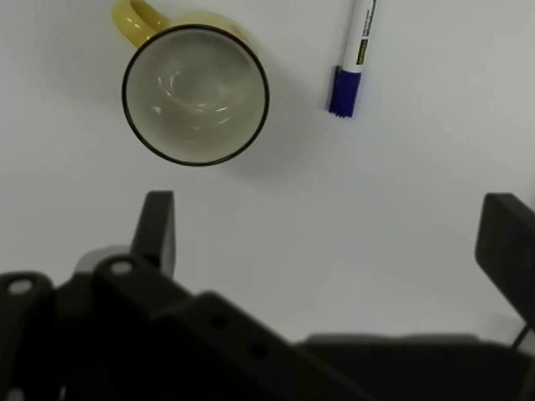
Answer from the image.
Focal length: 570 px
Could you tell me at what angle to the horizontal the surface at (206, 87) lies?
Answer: about 2°
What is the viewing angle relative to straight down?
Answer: about 29°
